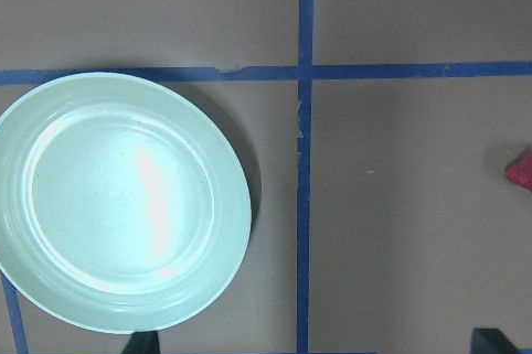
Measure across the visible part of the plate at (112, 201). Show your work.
True size ≈ 19.6 cm
Opposite edges: (112, 73), (112, 332)
Size in pixels = 332 − 73 = 259 px
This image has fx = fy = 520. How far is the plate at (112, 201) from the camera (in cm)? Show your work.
Distance from the camera = focal length × true size / size in pixels = 520 × 19.6 / 259 = 39.4 cm
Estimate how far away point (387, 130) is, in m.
0.377
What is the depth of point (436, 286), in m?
0.419
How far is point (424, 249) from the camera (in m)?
0.408
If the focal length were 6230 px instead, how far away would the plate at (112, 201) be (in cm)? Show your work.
Distance from the camera = focal length × true size / size in pixels = 6230 × 19.6 / 259 = 471.5 cm
